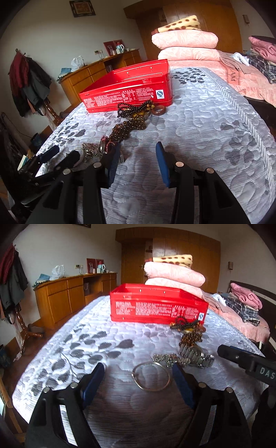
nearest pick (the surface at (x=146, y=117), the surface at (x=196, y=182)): The surface at (x=196, y=182)
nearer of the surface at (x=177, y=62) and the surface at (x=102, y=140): The surface at (x=102, y=140)
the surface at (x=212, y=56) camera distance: 645 millimetres
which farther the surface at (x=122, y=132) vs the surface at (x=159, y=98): The surface at (x=159, y=98)
